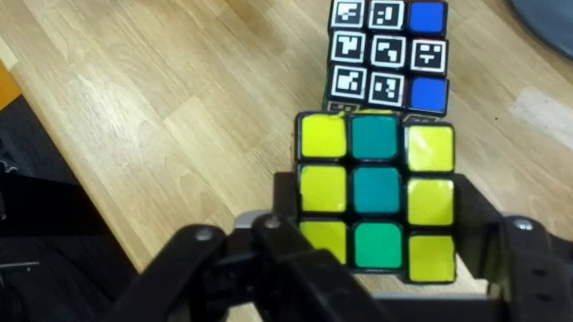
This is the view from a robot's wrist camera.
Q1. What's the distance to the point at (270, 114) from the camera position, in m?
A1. It's about 0.263 m away.

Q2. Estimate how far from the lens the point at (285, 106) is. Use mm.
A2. Roughly 263 mm.

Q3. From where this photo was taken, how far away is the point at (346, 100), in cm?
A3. Around 20.2 cm.

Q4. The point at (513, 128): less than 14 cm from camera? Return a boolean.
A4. False

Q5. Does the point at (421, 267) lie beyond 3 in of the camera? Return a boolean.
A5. True

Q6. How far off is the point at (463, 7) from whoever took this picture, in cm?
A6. The point at (463, 7) sits about 25.9 cm away.

